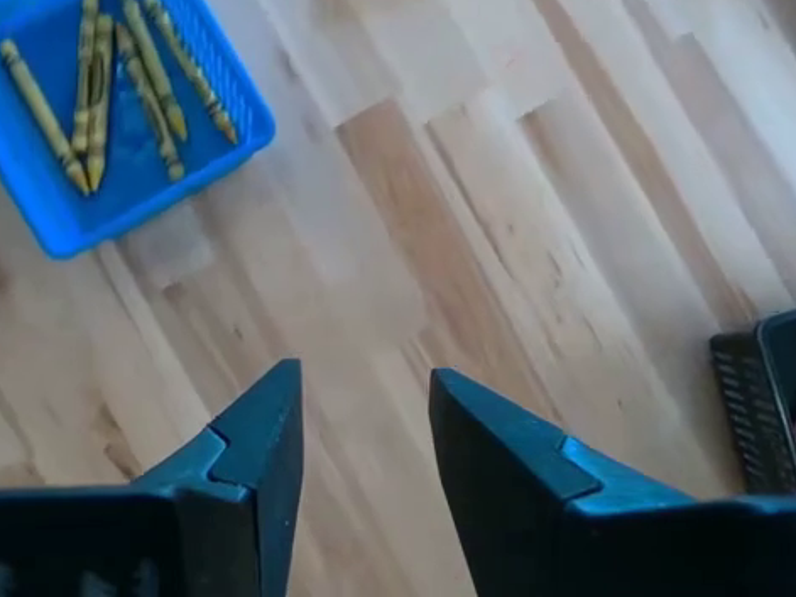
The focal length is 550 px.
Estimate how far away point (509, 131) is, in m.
0.303
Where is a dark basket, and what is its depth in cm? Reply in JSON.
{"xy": [768, 359], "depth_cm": 24.8}
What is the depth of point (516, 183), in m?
0.302
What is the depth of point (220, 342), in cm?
29.3
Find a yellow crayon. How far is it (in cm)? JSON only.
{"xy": [21, 71], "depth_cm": 28.4}
